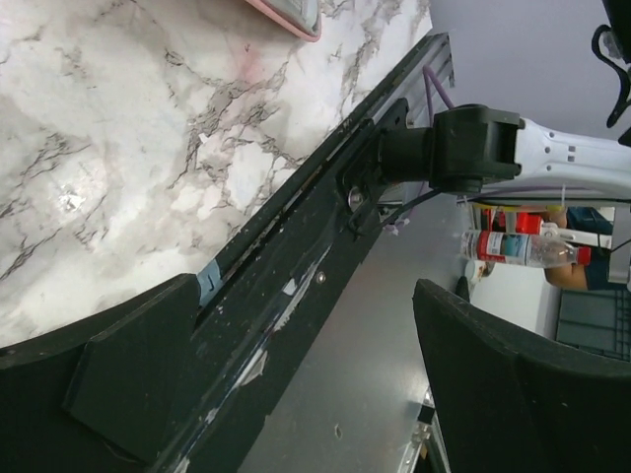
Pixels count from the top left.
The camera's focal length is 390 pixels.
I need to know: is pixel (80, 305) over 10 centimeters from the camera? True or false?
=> True
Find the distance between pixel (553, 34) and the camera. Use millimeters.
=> 561 millimeters from the camera.
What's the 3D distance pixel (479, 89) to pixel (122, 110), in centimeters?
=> approx 62.4 centimeters
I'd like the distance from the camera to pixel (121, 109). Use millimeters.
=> It's 214 millimeters away.
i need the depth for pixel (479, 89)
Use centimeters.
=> 66.4 centimeters from the camera.
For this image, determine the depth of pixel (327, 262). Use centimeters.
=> 39.7 centimeters or so.
